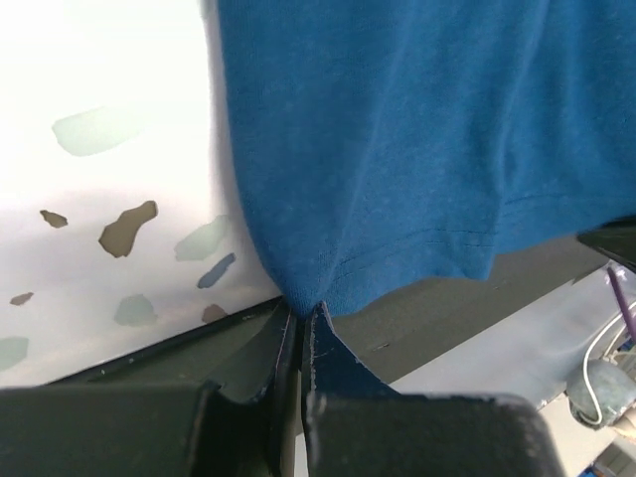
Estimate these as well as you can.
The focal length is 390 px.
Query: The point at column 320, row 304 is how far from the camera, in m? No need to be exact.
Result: 0.13 meters.
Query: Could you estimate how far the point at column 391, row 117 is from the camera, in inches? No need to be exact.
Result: 5 inches.
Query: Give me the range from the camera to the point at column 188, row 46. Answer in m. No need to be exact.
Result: 0.09 meters.
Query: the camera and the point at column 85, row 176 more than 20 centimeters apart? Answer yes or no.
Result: No.
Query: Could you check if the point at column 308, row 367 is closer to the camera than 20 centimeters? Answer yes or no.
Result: Yes.
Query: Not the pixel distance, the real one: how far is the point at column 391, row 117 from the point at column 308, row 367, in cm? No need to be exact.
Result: 9 centimeters.
